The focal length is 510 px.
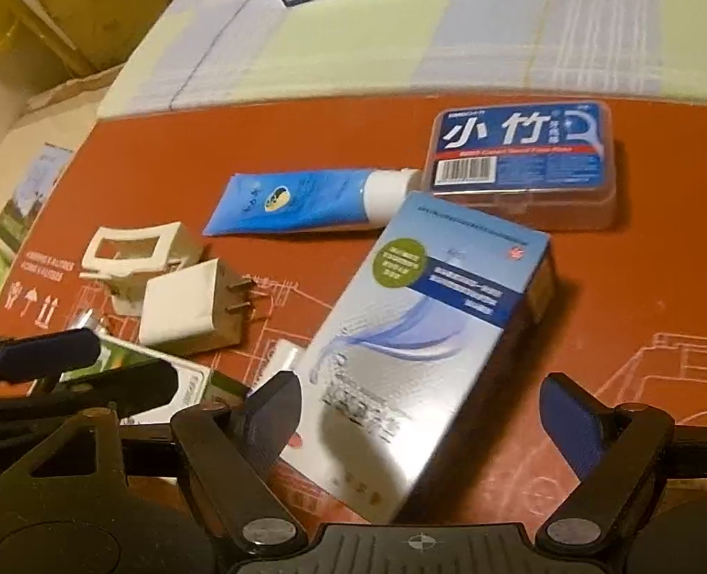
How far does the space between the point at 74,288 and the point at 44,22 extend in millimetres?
1211

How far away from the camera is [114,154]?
1.347ft

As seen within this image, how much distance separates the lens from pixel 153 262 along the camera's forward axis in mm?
275

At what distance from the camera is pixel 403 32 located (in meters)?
0.32

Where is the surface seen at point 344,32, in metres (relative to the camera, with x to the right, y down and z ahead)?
(-0.010, -0.182, 0.346)

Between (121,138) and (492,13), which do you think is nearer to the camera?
(492,13)

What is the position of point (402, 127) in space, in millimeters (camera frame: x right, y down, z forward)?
(26, -89, 282)

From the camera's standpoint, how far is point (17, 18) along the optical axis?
1110 millimetres

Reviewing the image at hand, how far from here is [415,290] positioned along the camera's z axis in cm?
18.7

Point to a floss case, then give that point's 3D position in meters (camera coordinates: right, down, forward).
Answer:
[523,156], at (0.071, -0.054, 0.205)

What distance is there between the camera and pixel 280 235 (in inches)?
11.09

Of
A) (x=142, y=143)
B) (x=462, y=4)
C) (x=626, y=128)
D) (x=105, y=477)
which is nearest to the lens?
(x=105, y=477)

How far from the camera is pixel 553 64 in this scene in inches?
10.09

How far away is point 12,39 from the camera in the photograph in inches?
45.23

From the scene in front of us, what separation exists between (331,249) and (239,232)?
0.209ft

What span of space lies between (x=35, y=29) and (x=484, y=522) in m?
1.51

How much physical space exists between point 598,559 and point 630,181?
0.20m

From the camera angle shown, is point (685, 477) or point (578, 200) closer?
point (685, 477)

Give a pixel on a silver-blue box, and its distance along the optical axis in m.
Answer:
[423, 326], 0.180 m
